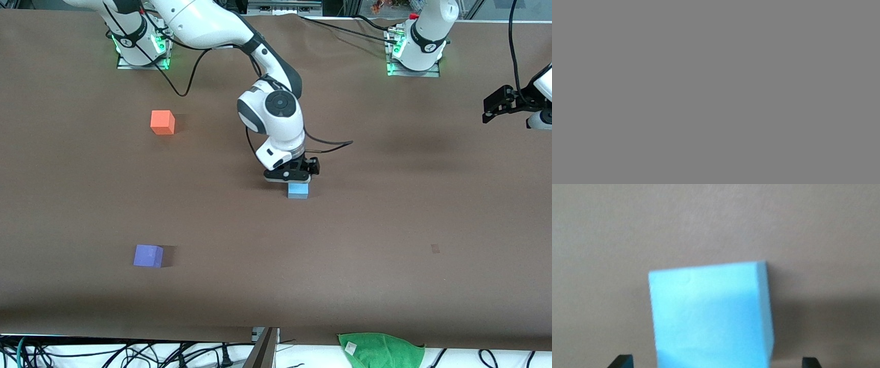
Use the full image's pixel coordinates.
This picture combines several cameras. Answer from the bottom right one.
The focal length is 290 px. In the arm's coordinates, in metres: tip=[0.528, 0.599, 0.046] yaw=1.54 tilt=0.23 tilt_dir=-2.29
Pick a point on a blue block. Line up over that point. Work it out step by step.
Blue block: at (711, 321)
Spot straight below the gripper: (720, 363)
Offset right in the image ≈ 0.000 m
Offset up in the image ≈ 0.027 m
Image right, in the arm's axes = (cos(yaw), sin(yaw)) = (cos(1.54), sin(1.54)) = (0.031, 1.000)
Image up, in the arm's axes = (-sin(yaw), cos(yaw)) = (-1.000, 0.031)
Move = offset right · image right + offset up · image up = 0.000 · (0.031, 1.000) + 0.027 · (-1.000, 0.031) = (-0.027, 0.001) m
Goal = tip + move = (0.528, 0.599) + (-0.027, 0.001) = (0.501, 0.600) m
Length of the move = √((-0.027)² + 0.001²) = 0.027 m
Lined up already (within 0.02 m)? 0.027 ≥ 0.02, so no
